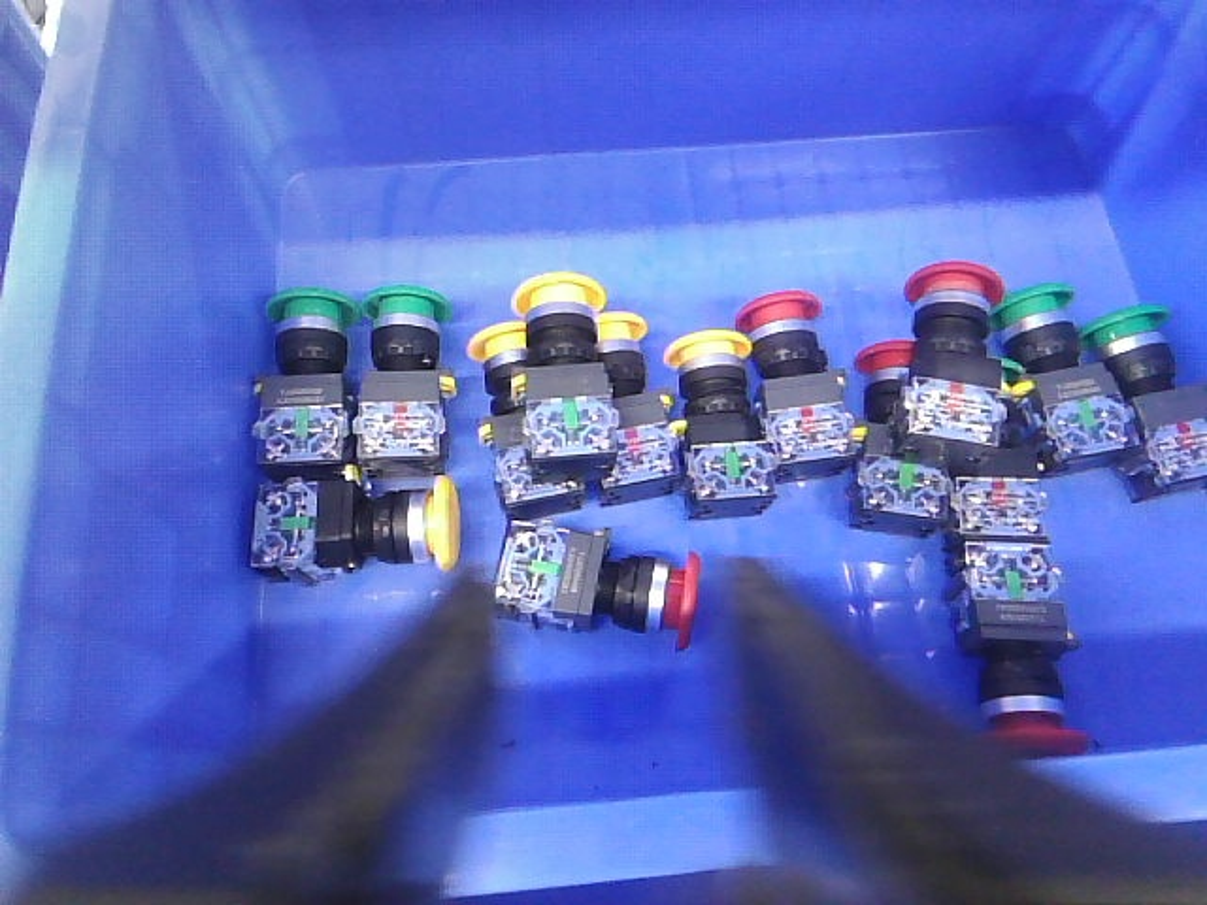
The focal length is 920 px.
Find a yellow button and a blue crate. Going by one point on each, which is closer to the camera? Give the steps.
Yellow button: at (562, 283), depth ≈ 36.8 cm
Blue crate: at (710, 155), depth ≈ 46.0 cm
Depths: 36.8 < 46.0
Closer to the camera: yellow button
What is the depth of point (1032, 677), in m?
0.338
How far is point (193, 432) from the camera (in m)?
0.319
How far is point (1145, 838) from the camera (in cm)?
6.3
